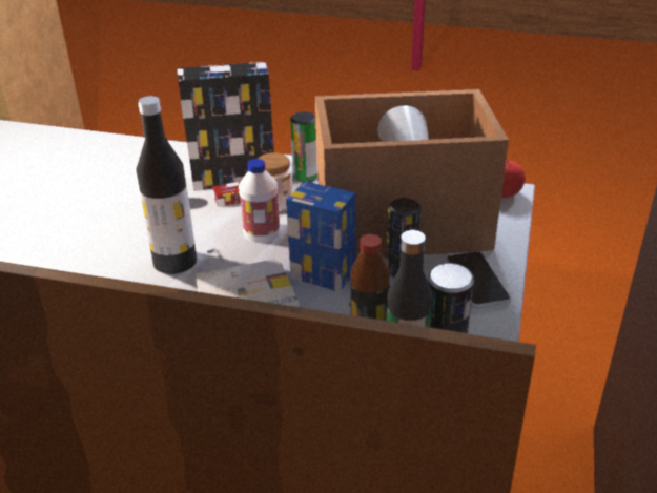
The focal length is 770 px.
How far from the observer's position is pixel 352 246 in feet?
4.193

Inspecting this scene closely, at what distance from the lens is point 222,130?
148.5 centimetres

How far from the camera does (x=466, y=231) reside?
133.6 centimetres

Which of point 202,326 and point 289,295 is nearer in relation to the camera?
point 202,326

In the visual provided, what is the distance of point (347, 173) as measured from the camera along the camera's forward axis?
49.24 inches

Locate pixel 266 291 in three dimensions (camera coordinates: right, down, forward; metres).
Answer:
(-0.099, 0.073, 1.248)

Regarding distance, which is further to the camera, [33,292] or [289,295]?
[289,295]

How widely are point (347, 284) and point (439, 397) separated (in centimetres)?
40.1

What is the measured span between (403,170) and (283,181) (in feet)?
0.900

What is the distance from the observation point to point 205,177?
5.036ft

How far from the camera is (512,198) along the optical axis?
4.949ft

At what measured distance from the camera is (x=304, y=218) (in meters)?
1.224

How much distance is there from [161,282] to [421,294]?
493 mm

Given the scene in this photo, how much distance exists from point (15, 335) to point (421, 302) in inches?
21.63

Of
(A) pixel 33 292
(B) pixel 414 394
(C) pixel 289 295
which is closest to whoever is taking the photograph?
(B) pixel 414 394

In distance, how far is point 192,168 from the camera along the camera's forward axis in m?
1.520

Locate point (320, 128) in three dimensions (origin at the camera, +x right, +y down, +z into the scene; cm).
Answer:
(-1.4, -19.6, 129.0)

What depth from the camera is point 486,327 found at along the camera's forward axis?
1197mm

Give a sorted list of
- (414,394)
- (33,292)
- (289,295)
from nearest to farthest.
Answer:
(414,394)
(33,292)
(289,295)

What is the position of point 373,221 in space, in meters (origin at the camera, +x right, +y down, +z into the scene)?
(0.077, -0.043, 1.308)

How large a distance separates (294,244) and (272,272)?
0.065 meters

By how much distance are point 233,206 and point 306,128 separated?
20.5cm
